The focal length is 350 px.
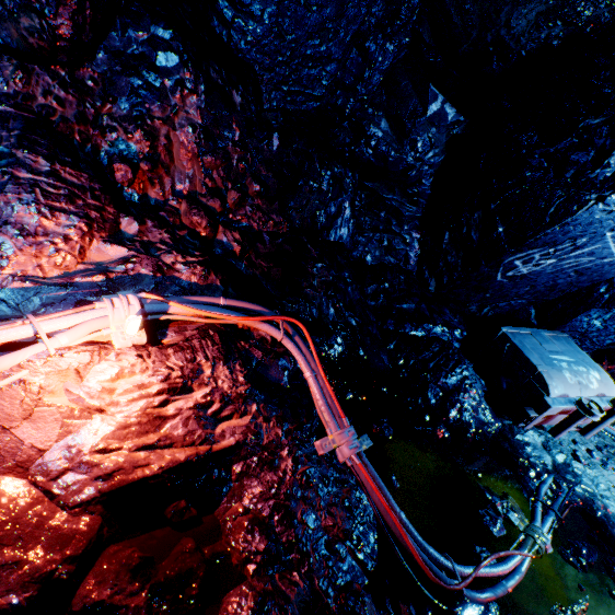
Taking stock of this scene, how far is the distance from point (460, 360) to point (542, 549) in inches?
76.8

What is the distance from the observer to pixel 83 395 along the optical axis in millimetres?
1978

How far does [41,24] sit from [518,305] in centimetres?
639

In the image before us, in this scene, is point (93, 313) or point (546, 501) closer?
point (93, 313)

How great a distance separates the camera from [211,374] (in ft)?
7.87

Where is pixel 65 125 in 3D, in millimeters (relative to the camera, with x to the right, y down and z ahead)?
(-1807, -1353, 2564)

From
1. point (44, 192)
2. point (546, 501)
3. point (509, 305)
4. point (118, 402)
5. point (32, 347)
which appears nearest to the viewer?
point (32, 347)

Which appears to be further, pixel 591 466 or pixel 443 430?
pixel 591 466

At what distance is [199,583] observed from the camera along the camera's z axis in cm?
177

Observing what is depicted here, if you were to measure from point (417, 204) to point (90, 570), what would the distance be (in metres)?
4.48

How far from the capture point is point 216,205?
10.5ft

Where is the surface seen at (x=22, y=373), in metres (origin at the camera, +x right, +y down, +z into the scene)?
(-1.53, 0.35, 1.80)

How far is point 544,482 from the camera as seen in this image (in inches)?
147

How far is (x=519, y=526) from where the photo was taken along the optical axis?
3084 mm

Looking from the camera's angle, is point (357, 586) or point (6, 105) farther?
point (6, 105)

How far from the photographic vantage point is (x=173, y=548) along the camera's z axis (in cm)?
189

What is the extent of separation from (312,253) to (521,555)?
3148 millimetres

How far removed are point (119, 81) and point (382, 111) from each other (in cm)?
230

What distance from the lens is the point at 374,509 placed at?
8.11 feet

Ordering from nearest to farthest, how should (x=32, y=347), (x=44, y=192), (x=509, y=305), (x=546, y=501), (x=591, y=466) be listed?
(x=32, y=347) → (x=44, y=192) → (x=546, y=501) → (x=591, y=466) → (x=509, y=305)

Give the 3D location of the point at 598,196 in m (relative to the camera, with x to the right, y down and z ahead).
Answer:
(2.74, -1.05, 3.46)

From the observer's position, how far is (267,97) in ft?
10.7

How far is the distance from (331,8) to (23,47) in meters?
2.24
